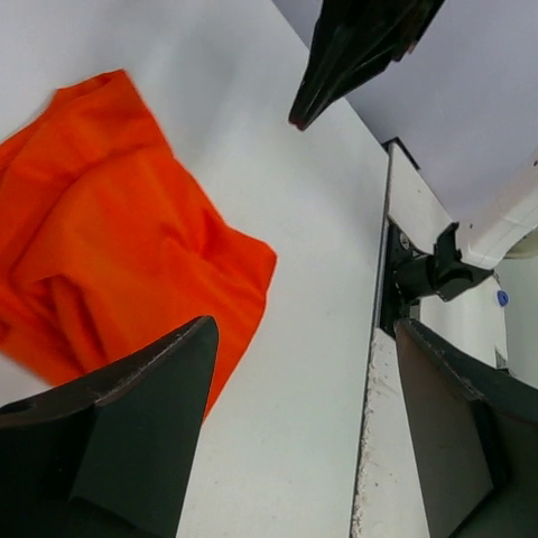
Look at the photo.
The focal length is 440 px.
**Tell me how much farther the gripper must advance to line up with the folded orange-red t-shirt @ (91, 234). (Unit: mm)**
108 mm or so.

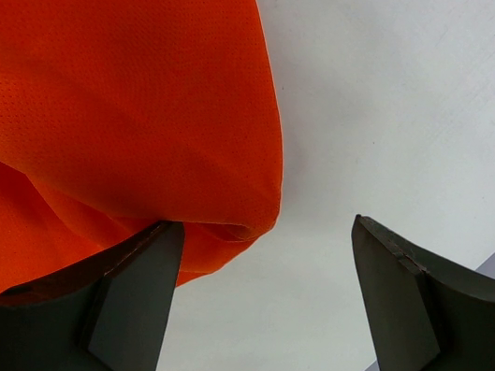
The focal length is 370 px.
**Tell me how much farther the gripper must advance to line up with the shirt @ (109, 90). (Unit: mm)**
20 mm or so.

